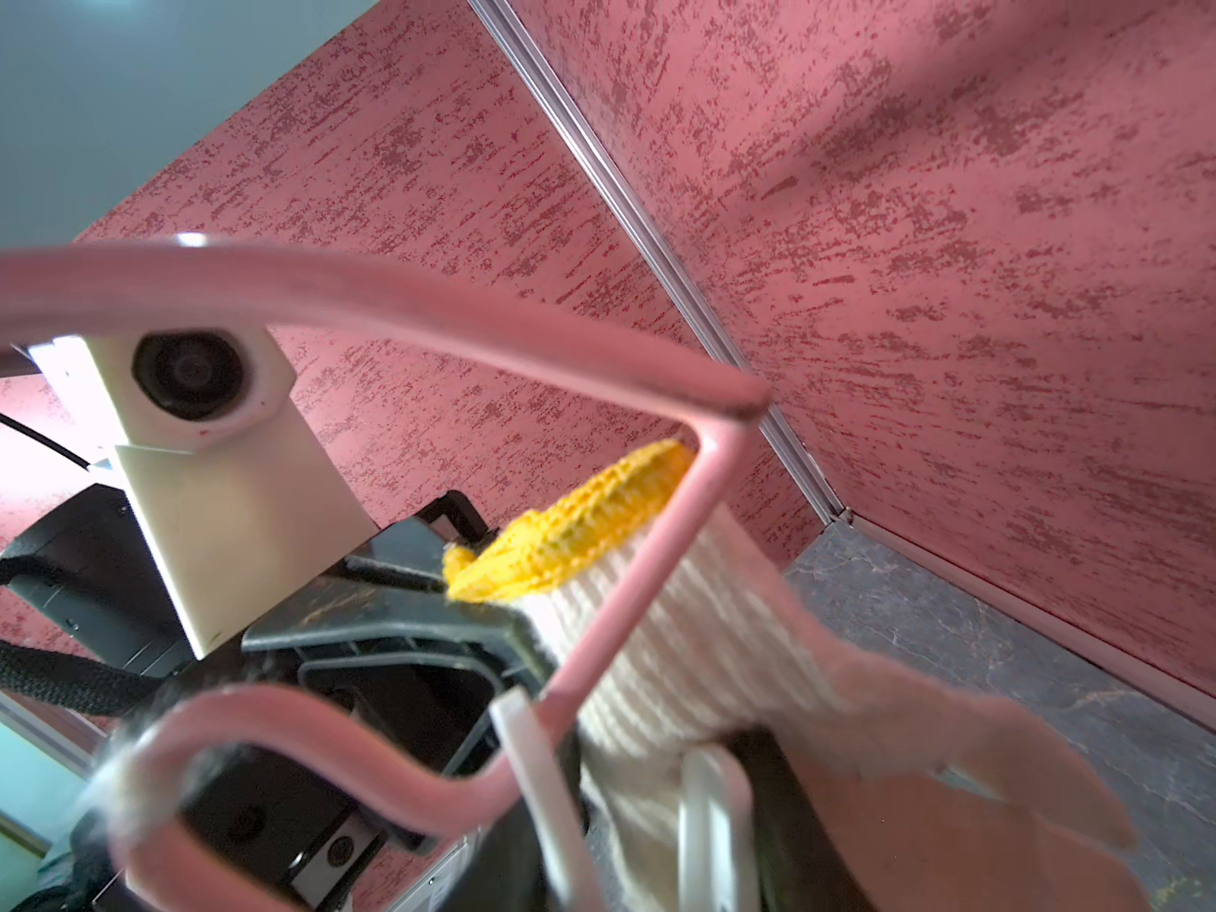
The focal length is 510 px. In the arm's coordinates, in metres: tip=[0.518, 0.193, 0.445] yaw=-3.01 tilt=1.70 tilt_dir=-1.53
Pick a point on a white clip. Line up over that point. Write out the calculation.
White clip: at (714, 821)
Spot straight below the gripper: (660, 737)
Error right in the picture ≈ 0.013 m
Error up in the picture ≈ -0.025 m
Picture right, in the arm's axes = (cos(yaw), sin(yaw)) = (cos(-3.01), sin(-3.01)) = (-0.991, -0.131)
Picture up, in the arm's axes = (-sin(yaw), cos(yaw)) = (0.131, -0.991)
Move = error right × picture right + error up × picture up = 0.013 × (-0.991, -0.131) + (-0.025) × (0.131, -0.991) = (-0.016, 0.023) m
Target = tip + move = (0.518, 0.193) + (-0.016, 0.023) = (0.502, 0.216) m
Length of the move = √((-0.016)² + 0.023²) = 0.028 m
Lined up before moving (within 0.02 m)? 0.028 ≥ 0.02, so no
